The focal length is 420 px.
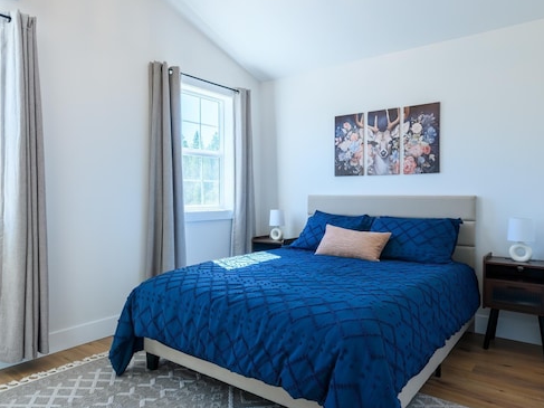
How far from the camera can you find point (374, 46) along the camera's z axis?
3.83 metres

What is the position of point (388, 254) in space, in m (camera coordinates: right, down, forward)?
(0.93, 0.40, 3.40)

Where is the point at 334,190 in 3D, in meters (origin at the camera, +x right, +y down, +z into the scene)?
(0.63, -0.13, 4.27)

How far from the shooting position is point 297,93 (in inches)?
178

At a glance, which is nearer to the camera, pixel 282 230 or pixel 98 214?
pixel 98 214

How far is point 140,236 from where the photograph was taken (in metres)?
3.52

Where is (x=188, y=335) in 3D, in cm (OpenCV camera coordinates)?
(-45, 70, 218)

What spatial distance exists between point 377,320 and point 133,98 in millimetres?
2694

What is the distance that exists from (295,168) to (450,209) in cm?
163

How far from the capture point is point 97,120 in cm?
319

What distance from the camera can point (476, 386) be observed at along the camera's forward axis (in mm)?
2512

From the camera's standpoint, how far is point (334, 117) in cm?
426

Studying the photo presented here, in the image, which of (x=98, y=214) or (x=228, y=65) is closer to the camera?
(x=98, y=214)

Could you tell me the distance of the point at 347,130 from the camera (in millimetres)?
4150

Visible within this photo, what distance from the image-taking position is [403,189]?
387cm

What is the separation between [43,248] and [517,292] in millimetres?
3290

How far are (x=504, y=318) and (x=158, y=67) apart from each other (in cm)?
350

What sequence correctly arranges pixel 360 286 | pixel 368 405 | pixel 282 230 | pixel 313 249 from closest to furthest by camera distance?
pixel 368 405, pixel 360 286, pixel 313 249, pixel 282 230

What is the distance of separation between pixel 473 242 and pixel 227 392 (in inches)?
93.0

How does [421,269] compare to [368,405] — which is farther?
[421,269]

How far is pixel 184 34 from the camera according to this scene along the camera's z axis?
3.89m

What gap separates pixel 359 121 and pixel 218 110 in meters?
1.48

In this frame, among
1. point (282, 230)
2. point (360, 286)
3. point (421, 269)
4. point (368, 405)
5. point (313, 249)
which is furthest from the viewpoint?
point (282, 230)
